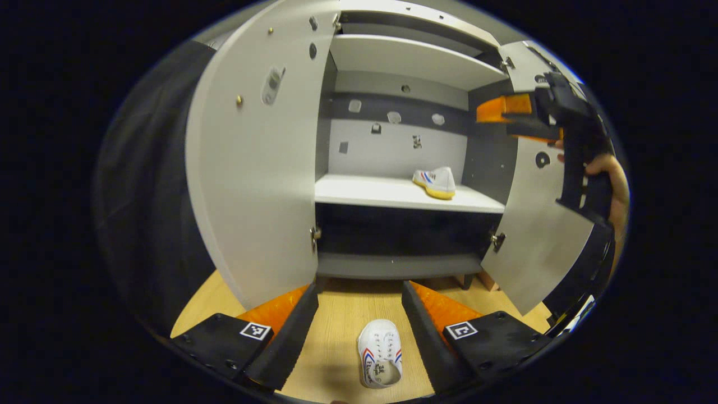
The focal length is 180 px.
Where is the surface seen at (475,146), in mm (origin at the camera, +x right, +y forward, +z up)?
(400, 495, 230)

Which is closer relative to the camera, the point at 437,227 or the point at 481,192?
the point at 481,192

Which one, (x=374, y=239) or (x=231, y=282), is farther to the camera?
(x=374, y=239)

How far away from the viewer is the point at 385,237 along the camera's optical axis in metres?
0.572

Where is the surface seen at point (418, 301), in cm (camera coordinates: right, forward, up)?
(4.2, 10.6, -7.8)

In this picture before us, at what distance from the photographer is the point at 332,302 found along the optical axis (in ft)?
1.328

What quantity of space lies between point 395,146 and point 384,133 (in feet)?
0.210

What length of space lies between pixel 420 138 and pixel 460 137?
0.574ft

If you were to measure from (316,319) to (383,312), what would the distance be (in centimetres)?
16.9

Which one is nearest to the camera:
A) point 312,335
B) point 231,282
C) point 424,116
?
point 231,282

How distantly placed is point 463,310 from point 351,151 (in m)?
0.591

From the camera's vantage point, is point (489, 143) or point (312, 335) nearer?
point (312, 335)

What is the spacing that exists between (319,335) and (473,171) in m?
0.698

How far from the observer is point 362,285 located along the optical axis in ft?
1.593

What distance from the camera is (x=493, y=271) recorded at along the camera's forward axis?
1.174 feet

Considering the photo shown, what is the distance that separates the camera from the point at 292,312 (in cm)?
9.0

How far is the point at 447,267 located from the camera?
417mm

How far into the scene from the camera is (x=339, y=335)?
0.296 m

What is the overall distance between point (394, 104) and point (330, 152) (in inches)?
11.86

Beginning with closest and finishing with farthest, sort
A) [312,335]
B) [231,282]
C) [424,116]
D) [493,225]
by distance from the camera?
[231,282]
[312,335]
[493,225]
[424,116]

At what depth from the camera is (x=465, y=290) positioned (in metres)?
0.443

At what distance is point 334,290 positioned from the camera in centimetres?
45.1

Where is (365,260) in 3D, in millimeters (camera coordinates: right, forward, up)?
(14, 444, -163)
